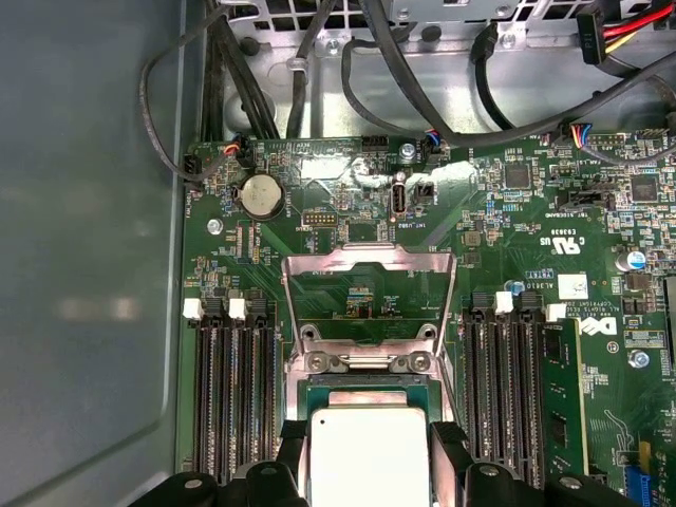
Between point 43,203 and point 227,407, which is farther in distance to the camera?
point 227,407

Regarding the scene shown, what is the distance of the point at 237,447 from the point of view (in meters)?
0.19

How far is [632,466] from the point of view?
0.589 ft

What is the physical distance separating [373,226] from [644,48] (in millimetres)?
171

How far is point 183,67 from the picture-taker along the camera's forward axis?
20.9 cm

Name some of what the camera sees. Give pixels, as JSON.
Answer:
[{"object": "cpu cover", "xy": [371, 255]}]

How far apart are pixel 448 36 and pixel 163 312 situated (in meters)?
0.20

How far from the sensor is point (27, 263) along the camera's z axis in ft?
0.38

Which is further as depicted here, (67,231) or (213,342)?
(213,342)

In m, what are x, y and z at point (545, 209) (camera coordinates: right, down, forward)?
(0.098, -0.023, 0.196)

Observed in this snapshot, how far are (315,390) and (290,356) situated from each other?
0.133 ft

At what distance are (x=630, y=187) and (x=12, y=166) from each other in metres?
0.24

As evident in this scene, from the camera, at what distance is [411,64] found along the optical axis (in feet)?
0.74

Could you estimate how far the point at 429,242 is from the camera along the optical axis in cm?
19.8

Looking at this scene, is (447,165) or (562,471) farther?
(447,165)

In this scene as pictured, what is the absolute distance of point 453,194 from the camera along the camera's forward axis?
0.20m

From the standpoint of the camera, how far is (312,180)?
0.20 meters

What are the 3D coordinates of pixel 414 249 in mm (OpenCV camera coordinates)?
(36, -4, 198)
